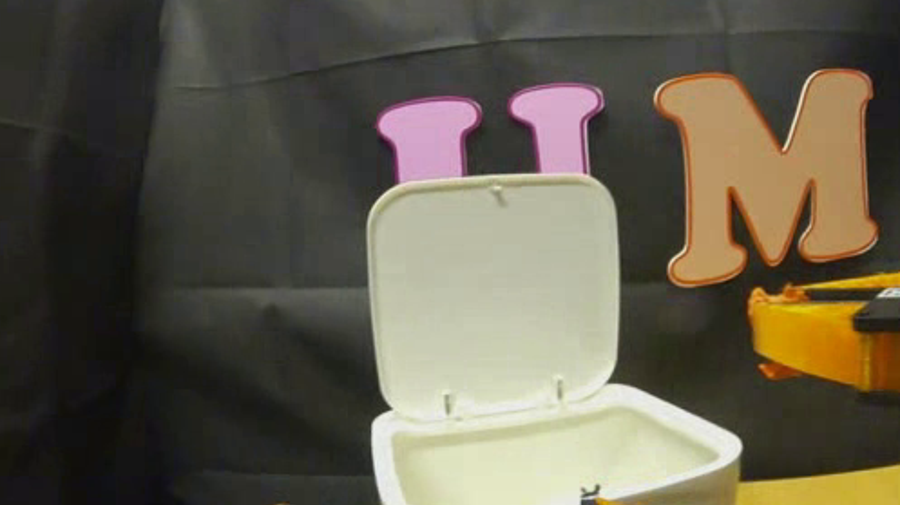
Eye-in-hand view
(1) Grasp planning: width of the lid at (495, 245)? Reply in plain English.
Solution: From the image, the width of the lid at (495, 245) is estimated at 7.5 inches.
(2) Let me know the depth of the white bin at (511, 431). Reply in plain English.
Solution: The white bin at (511, 431) lies at roughly 16.4 inches from the camera.
(3) How far is the lid at (495, 245) from me, looking through this camera? Reply in plain English.
Solution: The estimated depth of the lid at (495, 245) from the camera is 16.0 inches.
